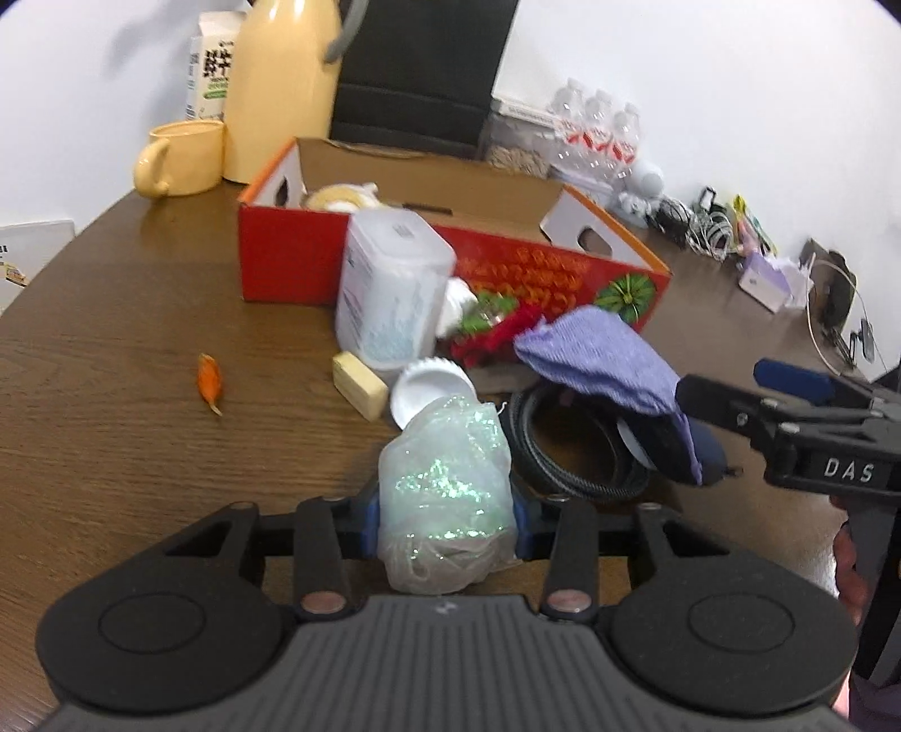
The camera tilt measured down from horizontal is 39°.
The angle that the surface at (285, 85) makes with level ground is 88°.
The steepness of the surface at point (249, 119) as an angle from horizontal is 86°.
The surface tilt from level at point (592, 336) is 7°.
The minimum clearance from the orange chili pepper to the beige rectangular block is 6 cm.
